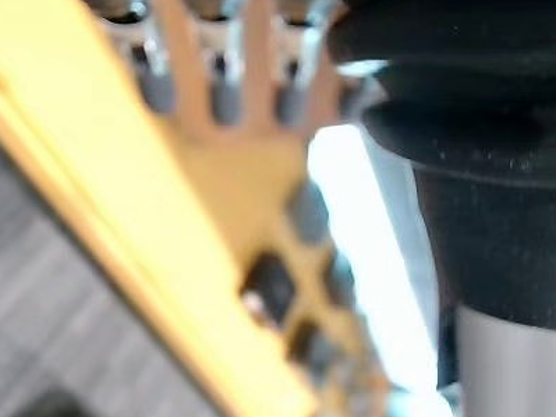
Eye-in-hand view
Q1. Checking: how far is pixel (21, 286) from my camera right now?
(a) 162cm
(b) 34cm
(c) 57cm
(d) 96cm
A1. c

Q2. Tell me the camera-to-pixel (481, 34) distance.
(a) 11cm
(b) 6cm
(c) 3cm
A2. b

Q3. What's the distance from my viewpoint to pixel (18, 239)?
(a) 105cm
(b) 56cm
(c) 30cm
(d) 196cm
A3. b

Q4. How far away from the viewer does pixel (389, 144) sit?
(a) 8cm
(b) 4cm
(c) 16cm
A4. a

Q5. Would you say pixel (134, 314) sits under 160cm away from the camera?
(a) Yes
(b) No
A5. a

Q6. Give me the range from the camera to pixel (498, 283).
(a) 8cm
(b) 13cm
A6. a

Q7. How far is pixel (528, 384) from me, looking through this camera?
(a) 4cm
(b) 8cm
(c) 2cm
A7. b

